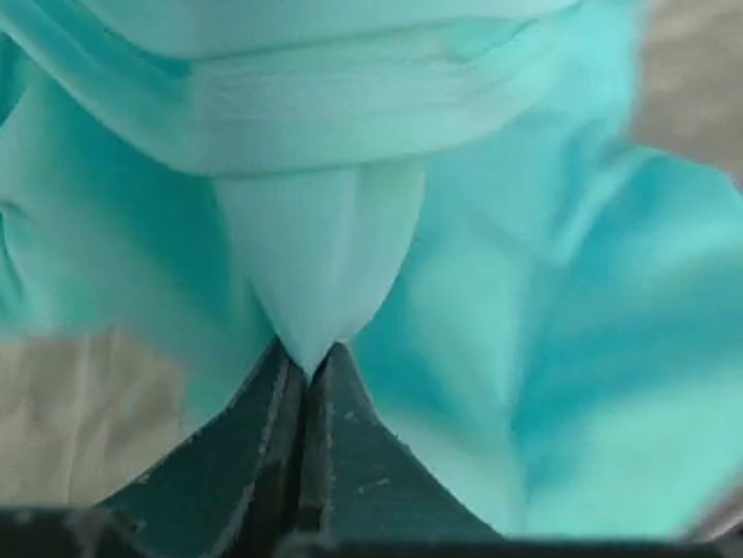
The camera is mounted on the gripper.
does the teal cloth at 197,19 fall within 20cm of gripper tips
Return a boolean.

True

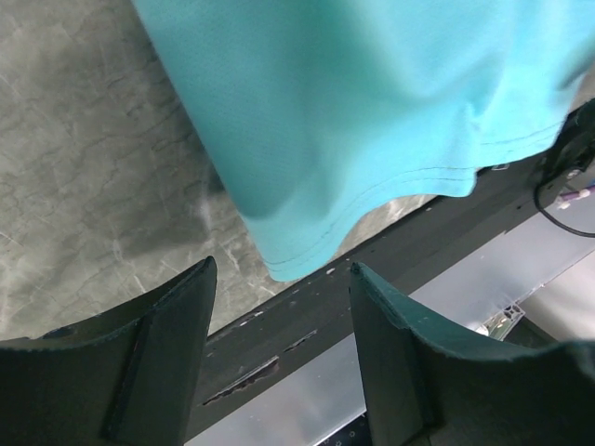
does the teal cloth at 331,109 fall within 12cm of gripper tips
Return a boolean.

True

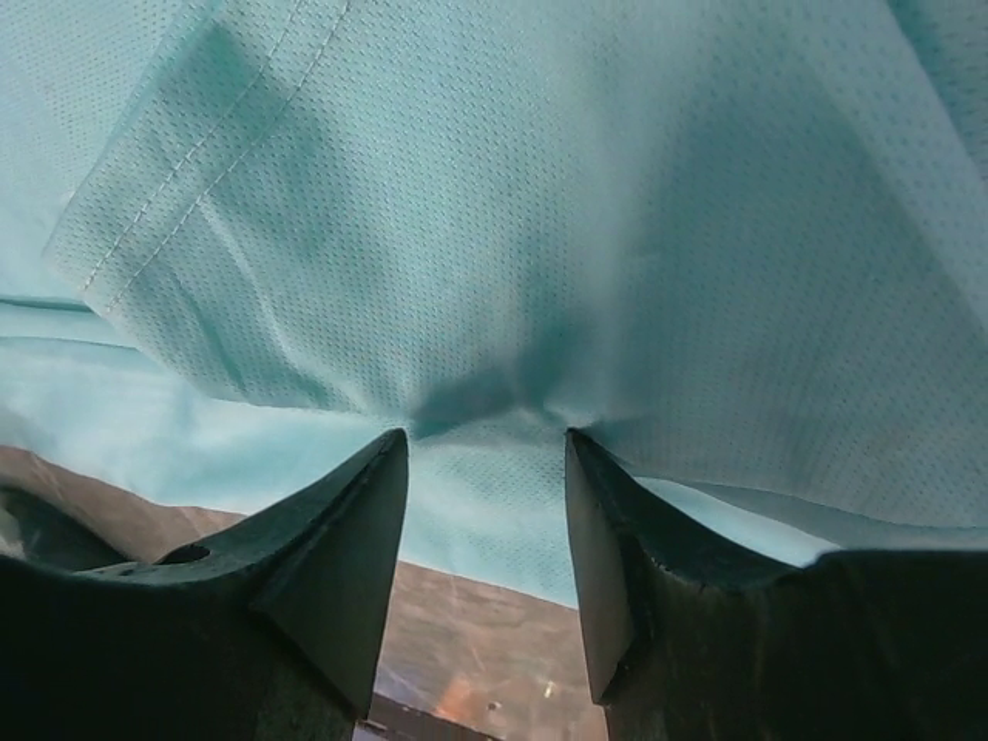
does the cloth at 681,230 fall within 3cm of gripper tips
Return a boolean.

False

